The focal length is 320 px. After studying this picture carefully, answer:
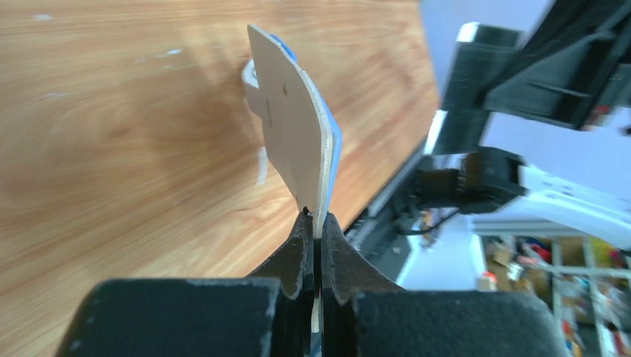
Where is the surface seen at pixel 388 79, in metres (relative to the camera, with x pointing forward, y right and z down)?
(0.498, 0.104, -0.159)

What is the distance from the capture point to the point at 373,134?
0.44 meters

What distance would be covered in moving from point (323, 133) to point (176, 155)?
0.439 ft

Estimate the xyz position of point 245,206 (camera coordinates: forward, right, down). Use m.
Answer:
(0.257, -0.061, 0.020)

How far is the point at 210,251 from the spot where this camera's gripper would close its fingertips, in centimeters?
11.5

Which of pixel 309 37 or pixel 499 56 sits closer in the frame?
pixel 499 56

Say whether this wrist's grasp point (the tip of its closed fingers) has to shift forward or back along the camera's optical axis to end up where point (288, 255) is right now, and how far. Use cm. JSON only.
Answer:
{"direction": "back", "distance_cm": 5.6}

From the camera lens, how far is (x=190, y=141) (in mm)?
223

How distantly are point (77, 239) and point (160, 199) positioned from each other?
0.05 metres

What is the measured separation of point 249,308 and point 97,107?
197 mm

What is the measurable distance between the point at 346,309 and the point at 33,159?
18.6 centimetres

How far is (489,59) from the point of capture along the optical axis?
20.4 cm

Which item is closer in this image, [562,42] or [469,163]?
[562,42]

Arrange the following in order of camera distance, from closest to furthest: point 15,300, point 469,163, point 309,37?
point 15,300 → point 309,37 → point 469,163

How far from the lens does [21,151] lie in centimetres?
15.3

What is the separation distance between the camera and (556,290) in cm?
410.2

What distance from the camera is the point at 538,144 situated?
0.69 metres

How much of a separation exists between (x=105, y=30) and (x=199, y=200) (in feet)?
0.38

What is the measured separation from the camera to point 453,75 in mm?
200

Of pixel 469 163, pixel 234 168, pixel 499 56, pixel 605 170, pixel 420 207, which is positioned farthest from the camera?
pixel 605 170

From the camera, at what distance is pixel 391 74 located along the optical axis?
507mm

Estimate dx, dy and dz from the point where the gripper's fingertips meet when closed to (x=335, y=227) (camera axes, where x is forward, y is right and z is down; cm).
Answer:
(-2.8, 0.7, 0.0)

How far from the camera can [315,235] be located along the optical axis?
0.11 meters

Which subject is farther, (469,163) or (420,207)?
(420,207)

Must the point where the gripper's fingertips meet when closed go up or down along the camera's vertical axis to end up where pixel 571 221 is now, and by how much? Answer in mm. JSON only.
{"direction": "down", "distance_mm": 38}

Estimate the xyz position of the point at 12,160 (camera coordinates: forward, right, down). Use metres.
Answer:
(0.150, -0.146, -0.010)

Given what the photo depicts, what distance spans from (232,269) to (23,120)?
0.15 meters
